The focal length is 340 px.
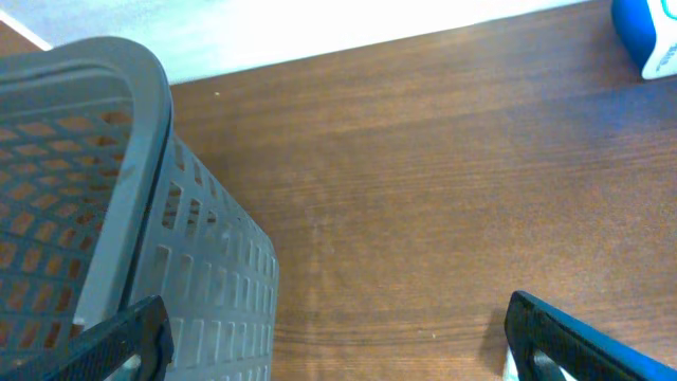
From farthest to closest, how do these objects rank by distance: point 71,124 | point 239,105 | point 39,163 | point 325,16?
point 239,105, point 325,16, point 39,163, point 71,124

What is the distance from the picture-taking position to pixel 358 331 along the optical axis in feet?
1.220

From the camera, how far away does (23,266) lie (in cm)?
35.8

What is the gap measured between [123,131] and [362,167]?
0.273 metres

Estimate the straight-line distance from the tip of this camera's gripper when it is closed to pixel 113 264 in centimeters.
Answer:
9.8

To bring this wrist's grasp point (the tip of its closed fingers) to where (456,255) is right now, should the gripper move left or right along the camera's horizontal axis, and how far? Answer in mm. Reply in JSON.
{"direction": "right", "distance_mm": 129}

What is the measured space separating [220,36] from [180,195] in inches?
15.95

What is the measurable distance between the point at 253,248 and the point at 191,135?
298 millimetres

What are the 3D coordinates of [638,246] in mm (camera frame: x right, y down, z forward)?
(299, 55, 340)

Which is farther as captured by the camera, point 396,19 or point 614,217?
point 396,19

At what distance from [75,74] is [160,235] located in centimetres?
11.5

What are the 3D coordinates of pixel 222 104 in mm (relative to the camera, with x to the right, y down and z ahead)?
(-190, -142, 556)

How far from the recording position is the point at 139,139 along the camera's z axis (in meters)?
0.160

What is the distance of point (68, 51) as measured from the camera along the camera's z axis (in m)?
0.199

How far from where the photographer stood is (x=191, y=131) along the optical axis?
549 millimetres

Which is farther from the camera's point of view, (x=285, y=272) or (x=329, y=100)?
(x=329, y=100)

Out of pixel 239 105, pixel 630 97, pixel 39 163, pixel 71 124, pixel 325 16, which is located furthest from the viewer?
pixel 239 105

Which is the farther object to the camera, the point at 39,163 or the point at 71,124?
the point at 39,163

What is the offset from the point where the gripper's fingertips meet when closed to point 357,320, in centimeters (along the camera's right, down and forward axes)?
(2.0, 10.8, 28.2)

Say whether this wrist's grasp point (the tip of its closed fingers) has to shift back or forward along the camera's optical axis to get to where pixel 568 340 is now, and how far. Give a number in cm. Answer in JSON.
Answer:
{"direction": "back", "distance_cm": 2.6}

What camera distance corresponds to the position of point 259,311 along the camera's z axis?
1.129ft

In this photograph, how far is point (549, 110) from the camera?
41.8 cm

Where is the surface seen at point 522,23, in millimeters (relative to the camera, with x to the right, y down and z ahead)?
(255, -235, 478)

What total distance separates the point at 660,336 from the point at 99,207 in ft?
2.025

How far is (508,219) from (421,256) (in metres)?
0.104

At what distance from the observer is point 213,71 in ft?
1.920

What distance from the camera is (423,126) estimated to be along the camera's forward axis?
452 millimetres
